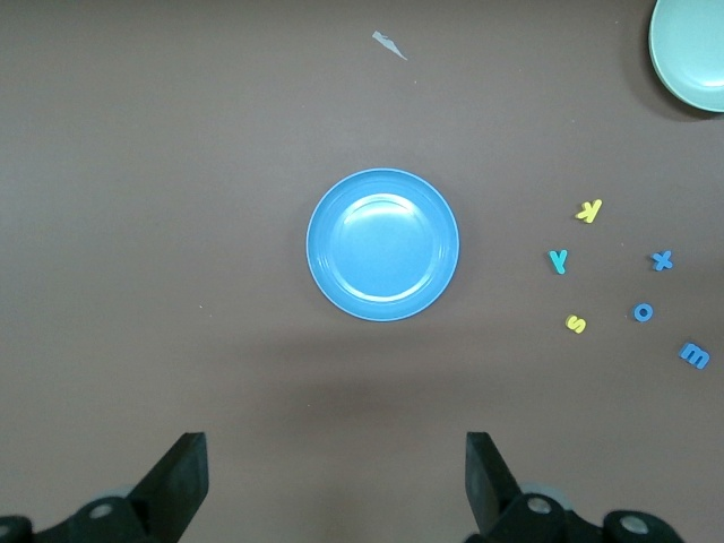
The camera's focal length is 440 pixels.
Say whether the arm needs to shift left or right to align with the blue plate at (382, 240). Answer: Right
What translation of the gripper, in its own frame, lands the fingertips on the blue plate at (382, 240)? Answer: Right: 3.3 cm, up: 7.3 cm, forward: 42.7 cm
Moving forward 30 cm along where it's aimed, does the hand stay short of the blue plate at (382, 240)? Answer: Yes
